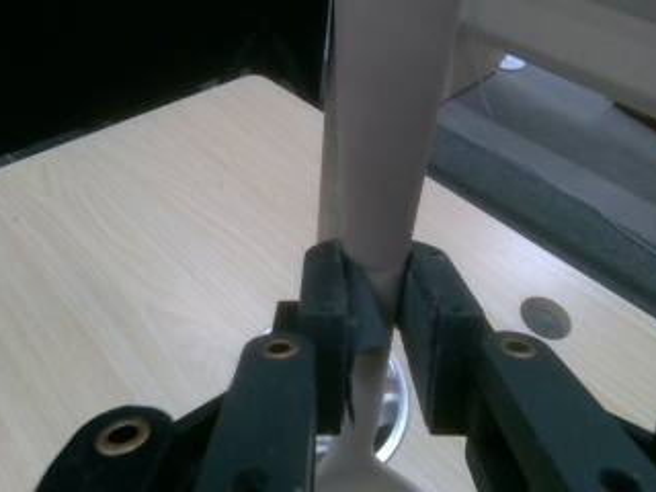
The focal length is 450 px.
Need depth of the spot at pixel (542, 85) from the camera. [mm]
2062 millimeters or so.
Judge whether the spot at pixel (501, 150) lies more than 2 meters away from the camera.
No
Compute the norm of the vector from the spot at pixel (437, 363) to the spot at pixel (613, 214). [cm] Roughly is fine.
Straight line: 177 centimeters.
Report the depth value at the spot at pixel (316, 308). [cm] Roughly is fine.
Looks like 8 centimeters.
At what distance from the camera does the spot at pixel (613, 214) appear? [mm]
Maybe 1540 millimeters.
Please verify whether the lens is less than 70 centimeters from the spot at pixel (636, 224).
No
